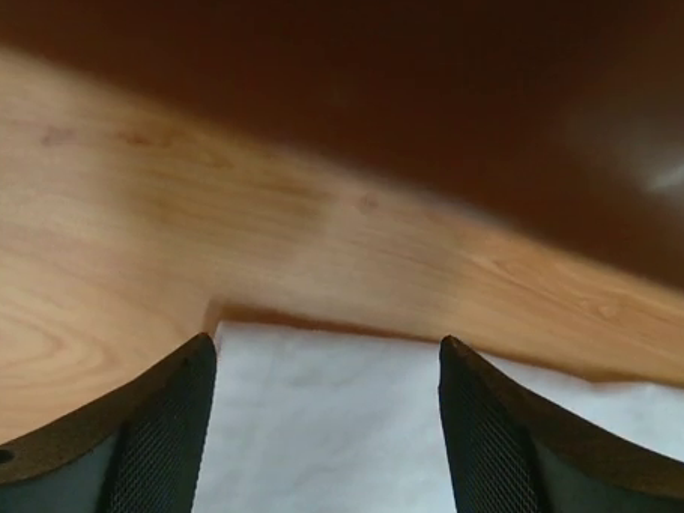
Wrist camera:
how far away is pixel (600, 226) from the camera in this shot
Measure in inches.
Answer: Around 8.9 inches.
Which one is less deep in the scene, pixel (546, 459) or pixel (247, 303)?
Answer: Pixel (546, 459).
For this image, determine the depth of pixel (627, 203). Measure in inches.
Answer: Around 8.9 inches.
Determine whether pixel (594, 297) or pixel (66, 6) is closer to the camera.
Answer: Pixel (66, 6).
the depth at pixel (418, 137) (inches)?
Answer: Around 7.6 inches.
